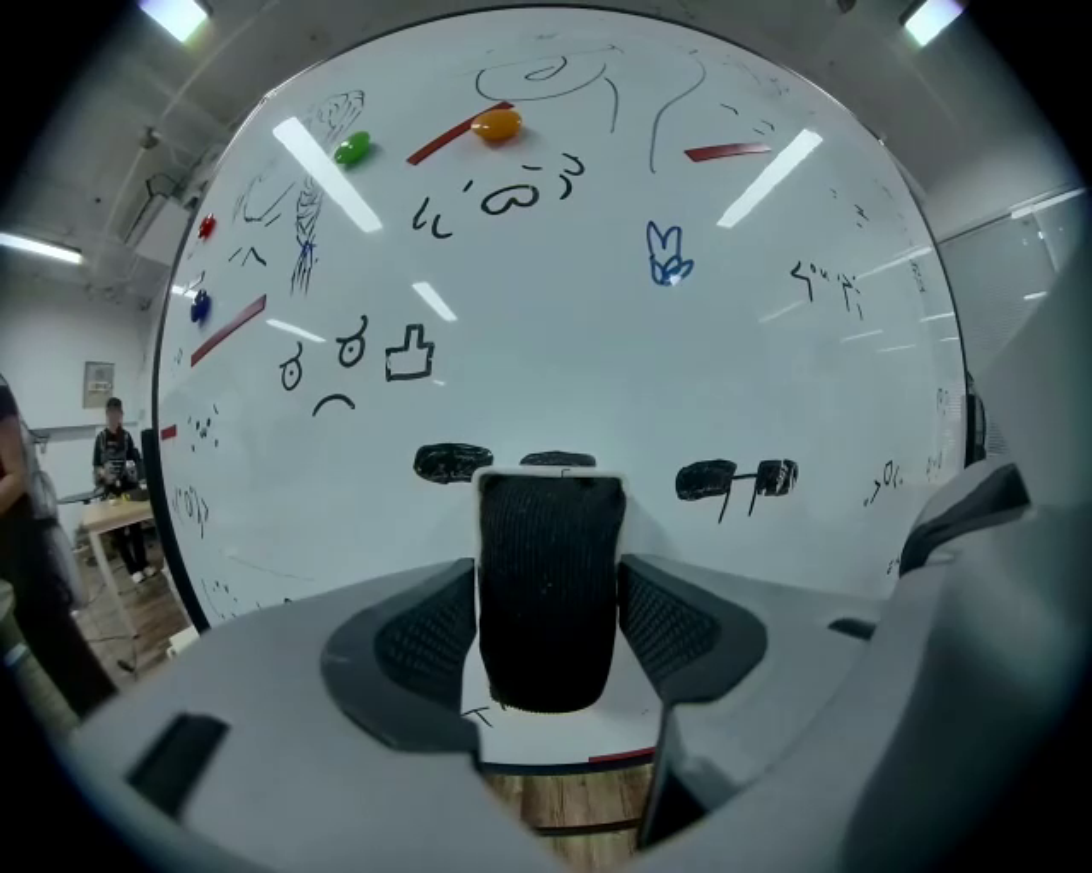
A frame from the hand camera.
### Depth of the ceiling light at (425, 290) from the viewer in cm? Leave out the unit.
11

